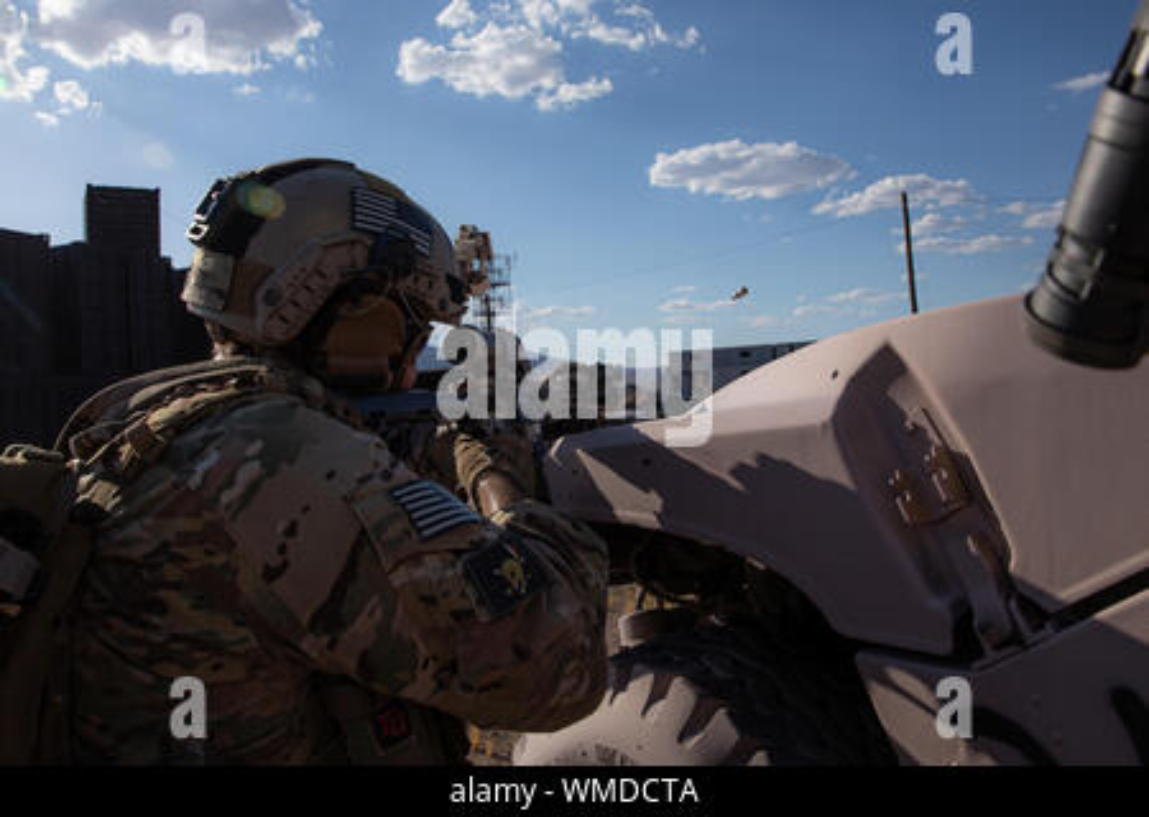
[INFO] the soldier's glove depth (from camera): 1.309 metres
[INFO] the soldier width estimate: 0.561 metres
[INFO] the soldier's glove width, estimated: 0.096 metres
